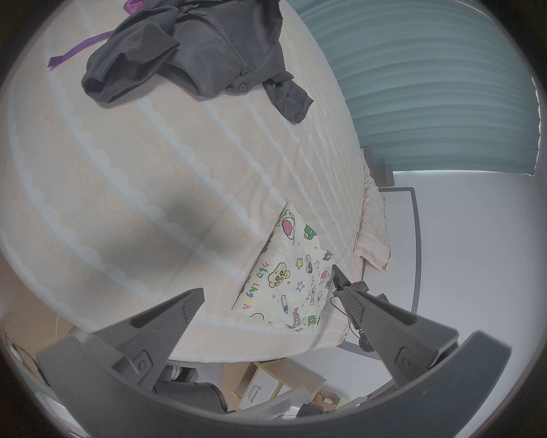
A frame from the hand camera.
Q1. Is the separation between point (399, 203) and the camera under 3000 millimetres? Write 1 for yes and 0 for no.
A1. 1

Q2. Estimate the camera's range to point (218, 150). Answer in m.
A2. Roughly 0.187 metres.

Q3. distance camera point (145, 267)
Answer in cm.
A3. Roughly 12.3 centimetres.

